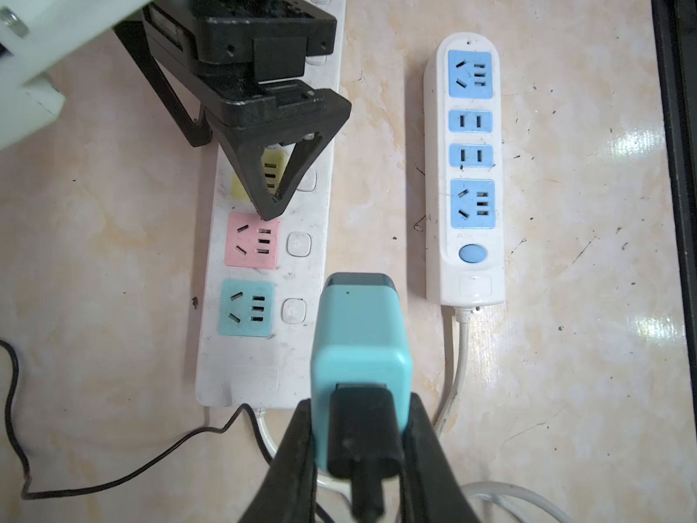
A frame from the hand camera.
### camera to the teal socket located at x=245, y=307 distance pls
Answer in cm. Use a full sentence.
The teal socket located at x=245, y=307 appears at a camera distance of 19.6 centimeters.

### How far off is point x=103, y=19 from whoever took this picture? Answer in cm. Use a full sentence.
The photo places point x=103, y=19 at a depth of 9.5 centimeters.

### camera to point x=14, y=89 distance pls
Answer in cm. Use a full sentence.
Point x=14, y=89 lies at roughly 9.6 centimeters from the camera.

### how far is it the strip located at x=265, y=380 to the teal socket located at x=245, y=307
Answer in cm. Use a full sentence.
The straight-line distance between the strip located at x=265, y=380 and the teal socket located at x=245, y=307 is 4.7 centimeters.

